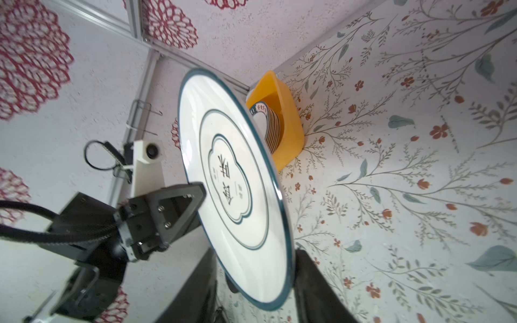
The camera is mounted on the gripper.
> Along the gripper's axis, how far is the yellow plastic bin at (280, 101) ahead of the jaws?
33.2 centimetres.
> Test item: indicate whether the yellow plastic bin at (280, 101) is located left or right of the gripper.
Right.
